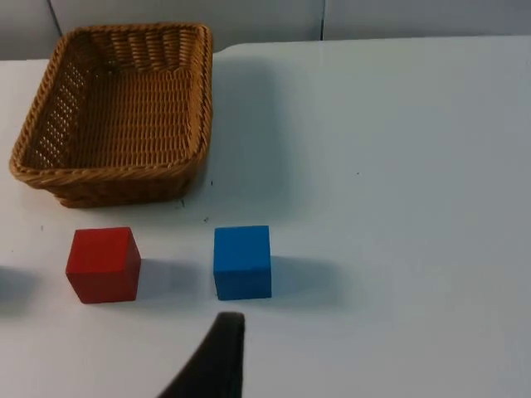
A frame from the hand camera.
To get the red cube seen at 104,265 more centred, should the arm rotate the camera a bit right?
No.
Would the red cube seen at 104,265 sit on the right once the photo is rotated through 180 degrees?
Yes.
